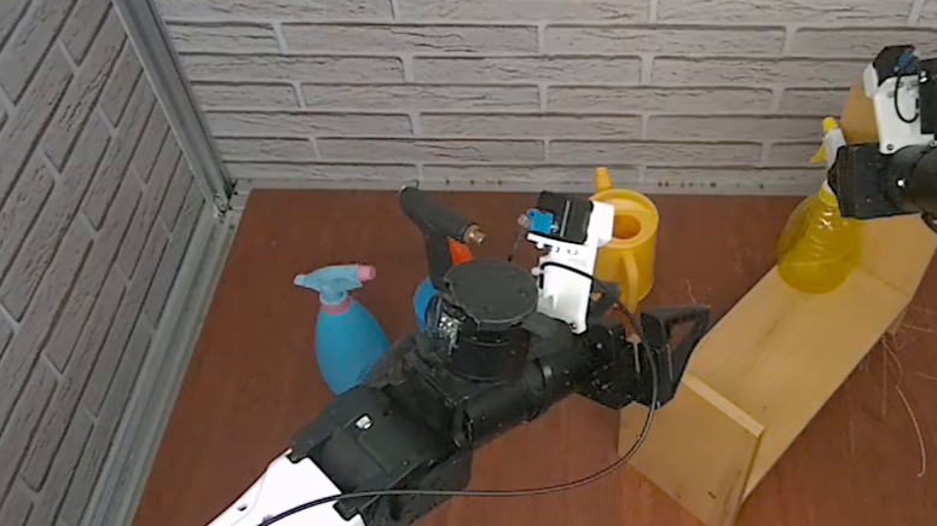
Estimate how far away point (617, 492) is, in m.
0.947
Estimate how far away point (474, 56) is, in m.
1.101
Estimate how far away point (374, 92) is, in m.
1.142
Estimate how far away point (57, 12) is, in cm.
90.0
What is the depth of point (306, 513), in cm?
47.1
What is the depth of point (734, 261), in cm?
115.9
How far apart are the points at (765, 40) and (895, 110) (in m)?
0.382
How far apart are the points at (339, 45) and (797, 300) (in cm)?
64.1
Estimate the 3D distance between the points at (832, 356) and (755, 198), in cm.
32.9
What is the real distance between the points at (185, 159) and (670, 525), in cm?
80.2
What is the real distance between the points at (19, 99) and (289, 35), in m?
0.325
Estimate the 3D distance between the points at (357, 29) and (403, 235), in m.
0.323
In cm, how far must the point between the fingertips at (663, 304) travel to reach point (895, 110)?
26.2
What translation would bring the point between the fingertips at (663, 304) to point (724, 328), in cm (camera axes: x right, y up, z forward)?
9.7, -3.8, 32.3
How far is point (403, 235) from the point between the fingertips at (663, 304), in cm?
34.2
